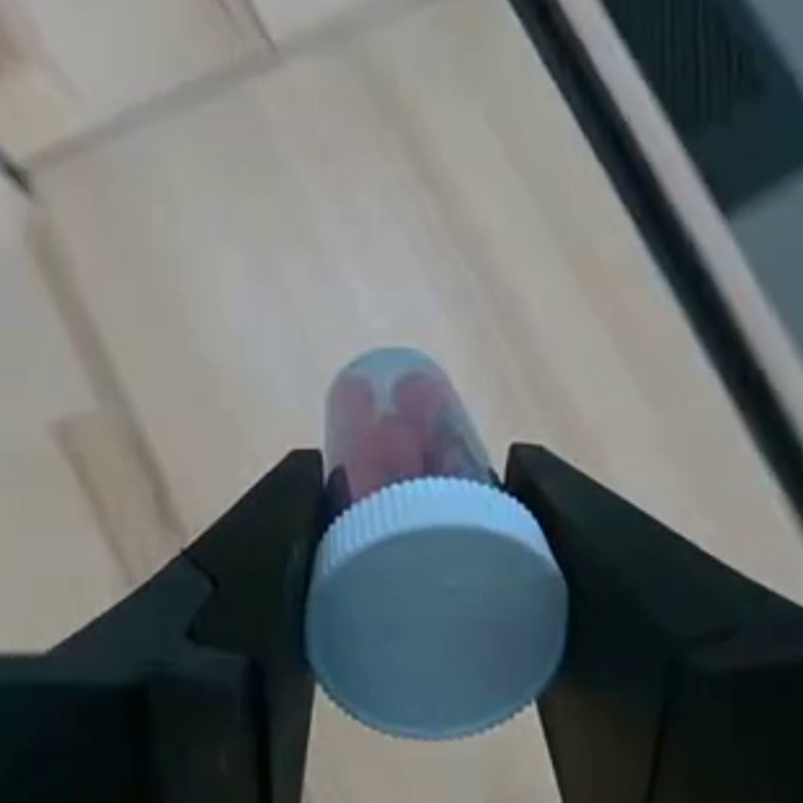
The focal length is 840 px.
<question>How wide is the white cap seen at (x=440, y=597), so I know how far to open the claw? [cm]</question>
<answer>Roughly 2.5 centimeters</answer>
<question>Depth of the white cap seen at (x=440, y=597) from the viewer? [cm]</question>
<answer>Roughly 8.1 centimeters</answer>
